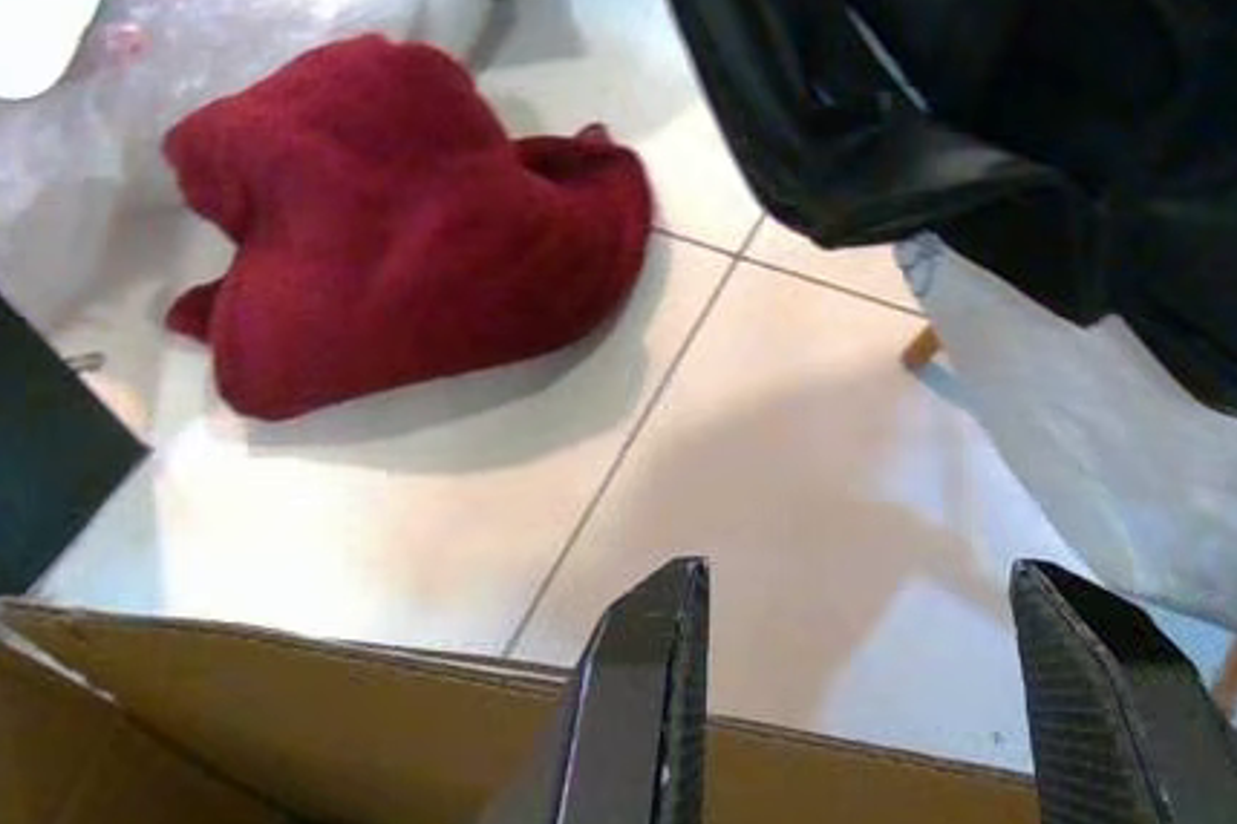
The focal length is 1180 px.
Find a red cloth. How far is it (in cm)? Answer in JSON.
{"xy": [413, 246], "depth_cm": 82.7}
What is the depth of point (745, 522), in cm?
84.4
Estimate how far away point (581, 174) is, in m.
0.95
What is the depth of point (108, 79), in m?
0.84
